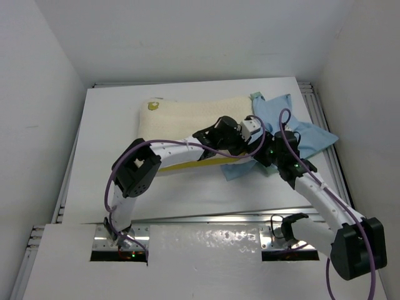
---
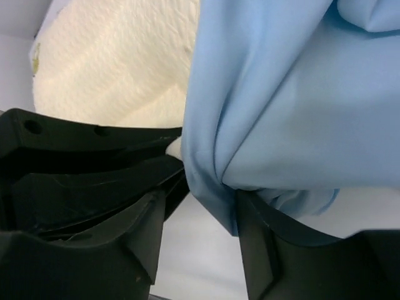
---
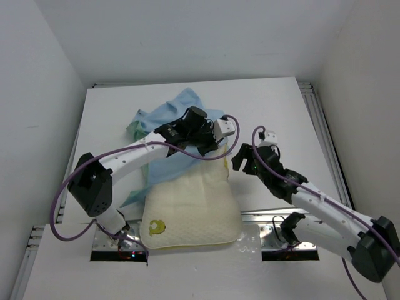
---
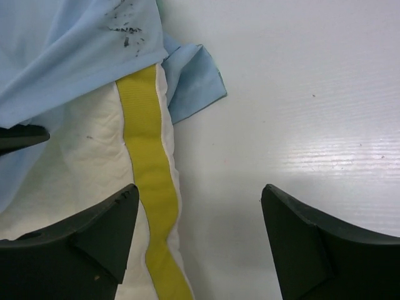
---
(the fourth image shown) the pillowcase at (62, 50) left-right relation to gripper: left
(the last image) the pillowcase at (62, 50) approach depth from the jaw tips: 0.063 meters
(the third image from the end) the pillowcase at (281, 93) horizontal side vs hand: right
